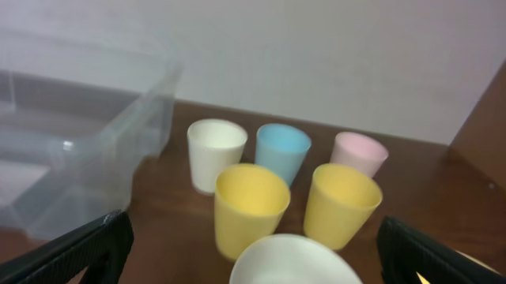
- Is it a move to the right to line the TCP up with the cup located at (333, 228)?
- Yes
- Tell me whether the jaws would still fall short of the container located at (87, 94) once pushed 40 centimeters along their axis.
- No
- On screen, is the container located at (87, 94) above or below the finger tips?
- Above
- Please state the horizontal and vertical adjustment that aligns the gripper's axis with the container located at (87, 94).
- 26.2 centimeters to the left and 2.9 centimeters down
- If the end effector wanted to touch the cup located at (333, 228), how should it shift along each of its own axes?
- 9.0 centimeters to the right, 13.3 centimeters down and 14.4 centimeters forward
